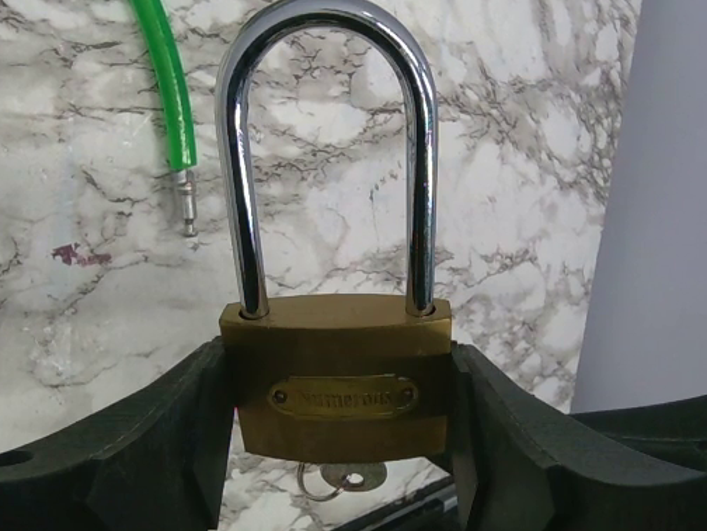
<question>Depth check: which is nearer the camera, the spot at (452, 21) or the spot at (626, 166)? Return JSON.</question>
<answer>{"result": "spot at (452, 21)"}</answer>
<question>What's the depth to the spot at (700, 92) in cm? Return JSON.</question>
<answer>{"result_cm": 60}</answer>
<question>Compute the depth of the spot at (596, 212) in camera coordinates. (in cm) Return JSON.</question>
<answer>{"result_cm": 63}</answer>
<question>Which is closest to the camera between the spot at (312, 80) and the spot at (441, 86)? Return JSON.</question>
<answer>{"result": "spot at (312, 80)"}</answer>
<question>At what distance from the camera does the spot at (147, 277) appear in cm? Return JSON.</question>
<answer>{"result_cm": 28}</answer>
